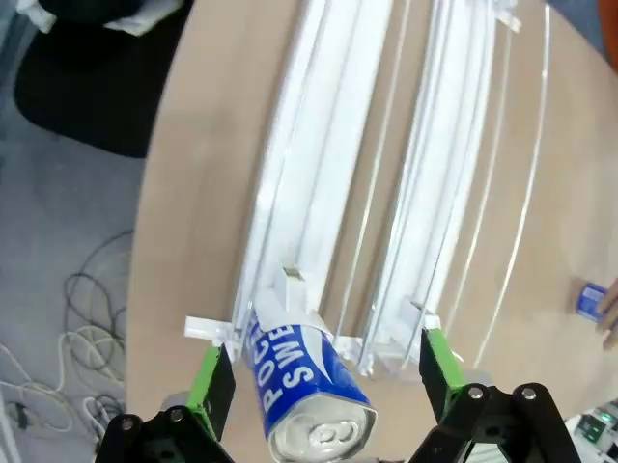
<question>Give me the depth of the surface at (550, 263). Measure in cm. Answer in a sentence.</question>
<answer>The distance between the camera and the surface at (550, 263) comes out to 36.4 cm.</answer>
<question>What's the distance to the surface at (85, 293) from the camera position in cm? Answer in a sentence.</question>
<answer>Seen from the camera, the surface at (85, 293) lies at a depth of 104.8 cm.</answer>
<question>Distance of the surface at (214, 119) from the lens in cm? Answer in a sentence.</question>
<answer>The distance between the lens and the surface at (214, 119) is 23.3 cm.</answer>
